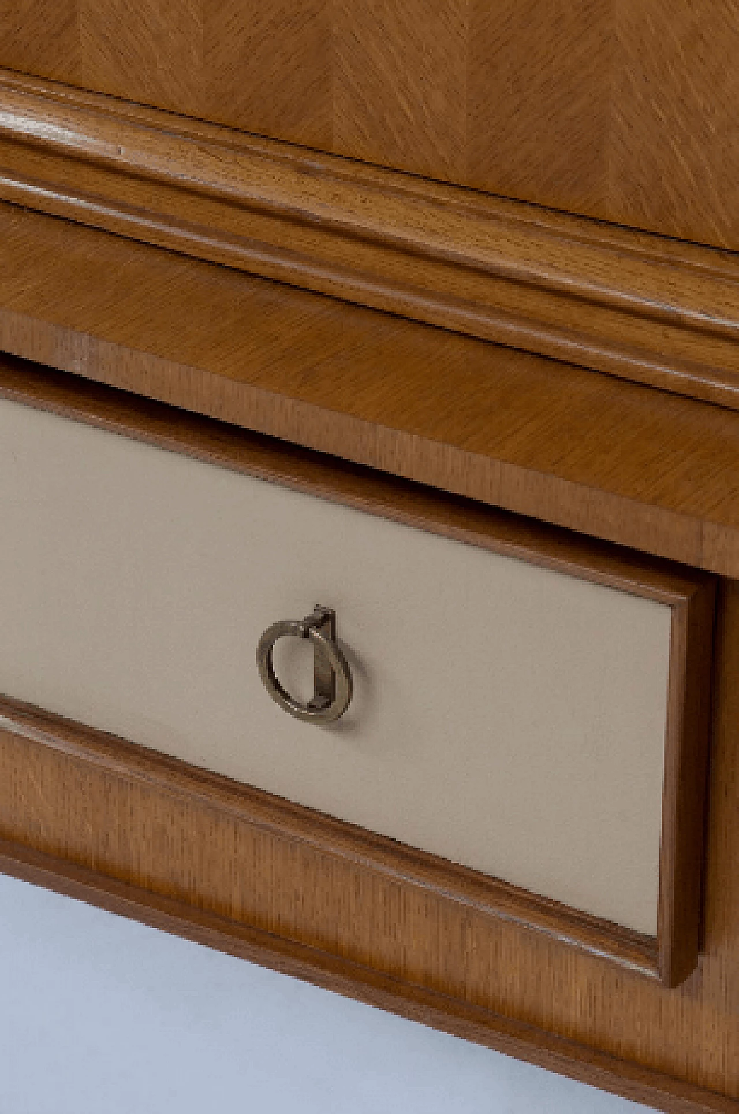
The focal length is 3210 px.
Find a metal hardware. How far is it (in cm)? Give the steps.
Location: (322, 667)
Edges: (296, 620), (326, 722)
Size in the image = sqrt((326 - 296)^2 + (722 - 620)^2) = 106 px
Real size: about 4.7 cm
Depth = focal length * real size / size in the image = 3210 * 4.7 / 106 = 142.3 cm
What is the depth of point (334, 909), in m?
1.553
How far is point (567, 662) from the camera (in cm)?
135.7
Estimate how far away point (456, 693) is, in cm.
140.2
